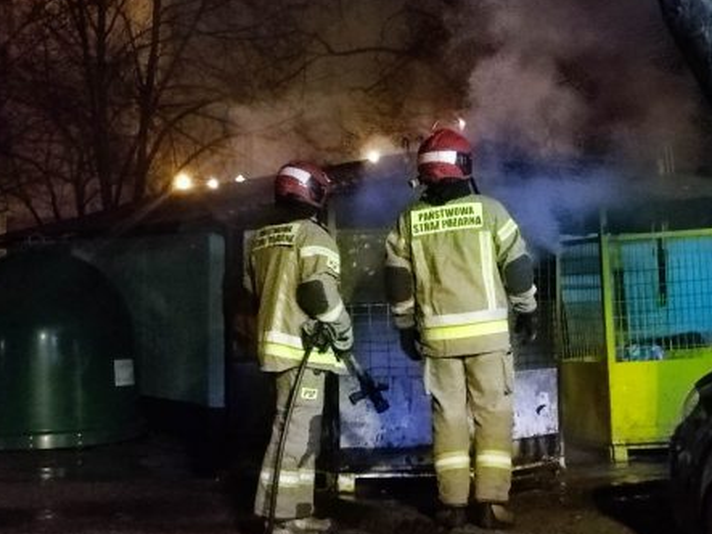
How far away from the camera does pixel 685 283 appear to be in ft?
29.3

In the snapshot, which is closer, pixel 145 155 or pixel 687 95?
pixel 687 95

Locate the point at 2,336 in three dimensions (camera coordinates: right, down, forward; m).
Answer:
(-2.93, 0.58, 10.23)

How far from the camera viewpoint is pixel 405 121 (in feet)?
61.9

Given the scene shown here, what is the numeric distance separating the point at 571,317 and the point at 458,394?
9.84ft

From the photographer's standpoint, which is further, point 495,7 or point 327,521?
point 495,7

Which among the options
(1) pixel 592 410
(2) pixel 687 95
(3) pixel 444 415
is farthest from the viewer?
(2) pixel 687 95

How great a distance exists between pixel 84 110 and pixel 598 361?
15139mm

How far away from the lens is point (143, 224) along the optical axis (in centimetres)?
1136

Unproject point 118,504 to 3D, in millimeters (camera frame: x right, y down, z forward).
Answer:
(-1560, 1558, 8042)

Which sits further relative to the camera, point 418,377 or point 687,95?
point 687,95

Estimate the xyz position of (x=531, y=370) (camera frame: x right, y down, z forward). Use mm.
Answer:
(1140, 675, 7852)

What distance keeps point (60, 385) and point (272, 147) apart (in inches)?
492

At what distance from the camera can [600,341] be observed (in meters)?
8.91

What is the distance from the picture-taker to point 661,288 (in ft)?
29.3

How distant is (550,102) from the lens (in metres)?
12.5

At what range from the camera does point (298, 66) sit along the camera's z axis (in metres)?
20.7

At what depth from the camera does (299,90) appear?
68.4 feet

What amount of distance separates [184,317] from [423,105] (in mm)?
8846

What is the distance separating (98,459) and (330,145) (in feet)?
37.3

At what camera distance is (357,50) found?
19.9 metres

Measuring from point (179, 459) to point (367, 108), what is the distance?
1084 cm

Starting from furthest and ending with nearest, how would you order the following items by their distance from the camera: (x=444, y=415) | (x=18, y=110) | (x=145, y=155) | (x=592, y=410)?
(x=18, y=110), (x=145, y=155), (x=592, y=410), (x=444, y=415)
